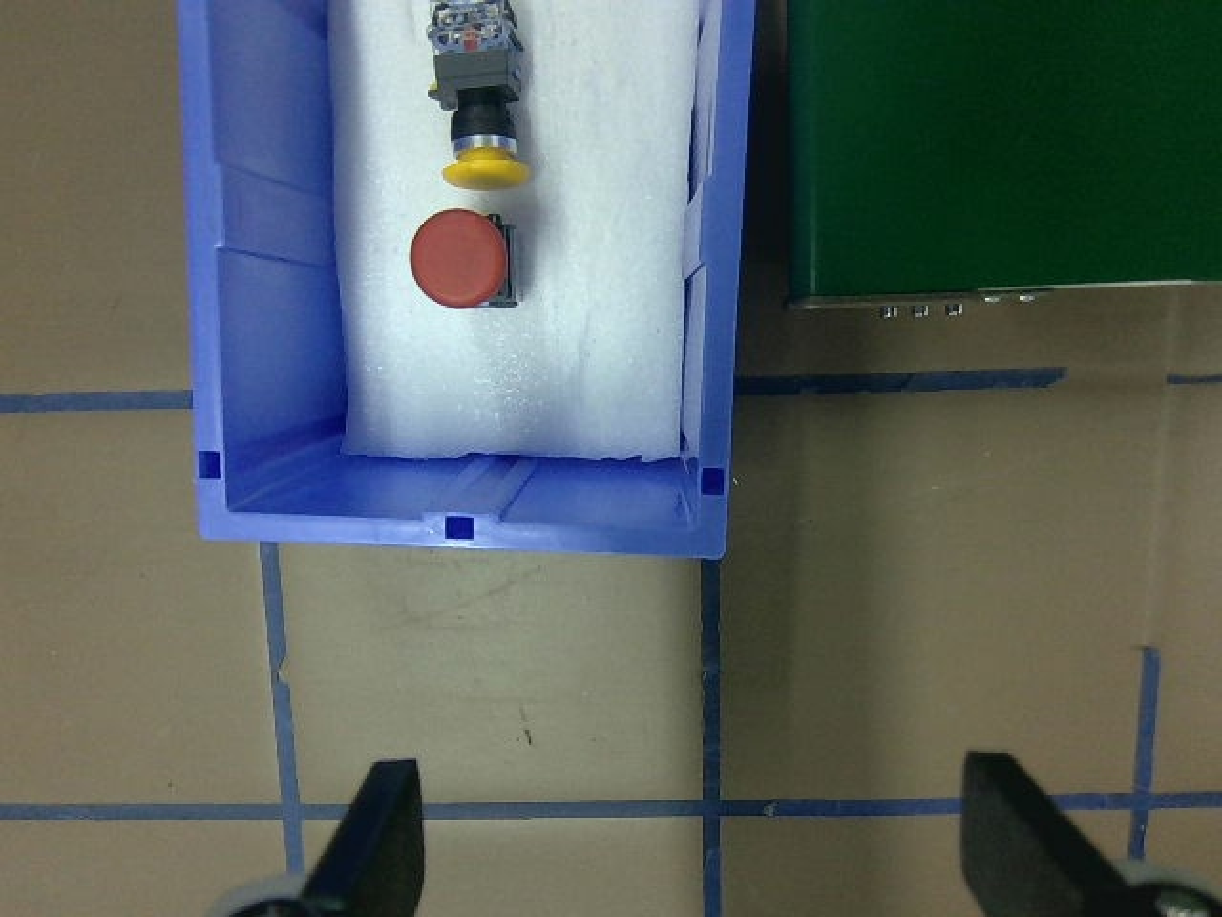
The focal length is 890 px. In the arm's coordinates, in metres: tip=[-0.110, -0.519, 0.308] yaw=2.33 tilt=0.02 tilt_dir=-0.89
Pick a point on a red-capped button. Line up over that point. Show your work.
Red-capped button: pixel (461, 256)
Where the gripper would land: (660, 561)
Error right in the image ≈ -0.075 m
Error up in the image ≈ 0.118 m
Image right, in the arm's axes = (cos(yaw), sin(yaw)) = (cos(2.33), sin(2.33)) = (-0.688, 0.725)
Image up, in the arm's axes = (-sin(yaw), cos(yaw)) = (-0.725, -0.688)
Move = error right × image right + error up × image up = -0.075 × (-0.688, 0.725) + 0.118 × (-0.725, -0.688) = (-0.034, -0.136) m
Goal = tip + move = (-0.110, -0.519) + (-0.034, -0.136) = (-0.144, -0.655) m
Distance to move = √((-0.034)² + (-0.136)²) = 0.140 m
Lined up already (within 0.02 m)? 0.140 ≥ 0.02, so no
